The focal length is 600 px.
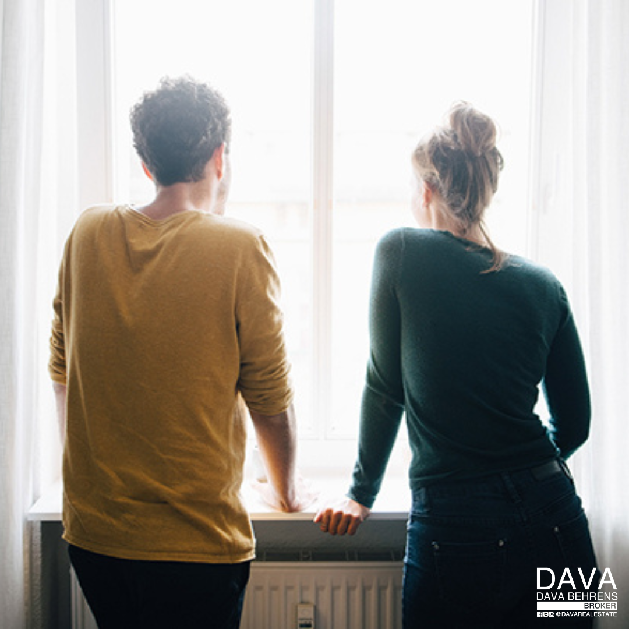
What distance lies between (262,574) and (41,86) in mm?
1311

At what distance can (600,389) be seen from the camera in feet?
4.75

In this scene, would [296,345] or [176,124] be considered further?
[296,345]

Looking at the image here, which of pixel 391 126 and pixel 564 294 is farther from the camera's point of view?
pixel 391 126

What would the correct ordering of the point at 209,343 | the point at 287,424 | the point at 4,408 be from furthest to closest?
the point at 4,408 > the point at 287,424 > the point at 209,343

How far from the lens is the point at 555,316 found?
1136mm

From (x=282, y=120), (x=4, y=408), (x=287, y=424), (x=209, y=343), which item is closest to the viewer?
(x=209, y=343)

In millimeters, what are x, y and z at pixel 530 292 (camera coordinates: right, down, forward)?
(398, -41, 1110)

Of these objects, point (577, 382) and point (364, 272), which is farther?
point (364, 272)

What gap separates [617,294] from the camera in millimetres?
1442

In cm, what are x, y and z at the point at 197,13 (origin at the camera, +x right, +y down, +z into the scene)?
(-34, -88, 176)

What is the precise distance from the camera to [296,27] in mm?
1765

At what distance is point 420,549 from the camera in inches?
42.3

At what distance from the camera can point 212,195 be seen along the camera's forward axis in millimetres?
1089

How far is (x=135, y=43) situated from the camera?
5.80 ft

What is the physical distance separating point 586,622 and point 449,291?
64 centimetres

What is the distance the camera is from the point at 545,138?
5.61ft

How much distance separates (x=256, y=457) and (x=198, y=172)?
779mm

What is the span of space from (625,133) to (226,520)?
4.12ft

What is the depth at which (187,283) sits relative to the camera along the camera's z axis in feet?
3.14

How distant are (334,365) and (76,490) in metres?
0.93

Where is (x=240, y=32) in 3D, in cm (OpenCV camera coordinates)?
(-22, -83, 177)

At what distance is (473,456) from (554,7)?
4.39 feet
